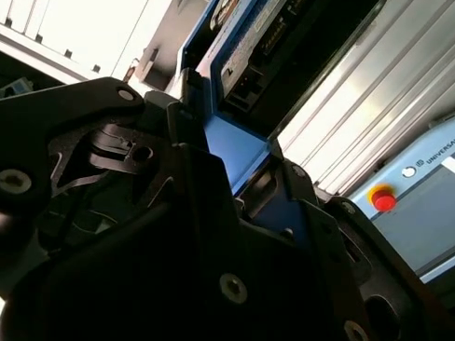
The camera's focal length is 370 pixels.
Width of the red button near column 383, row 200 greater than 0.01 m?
Yes
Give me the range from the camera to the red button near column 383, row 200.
It's about 49.2 cm away.
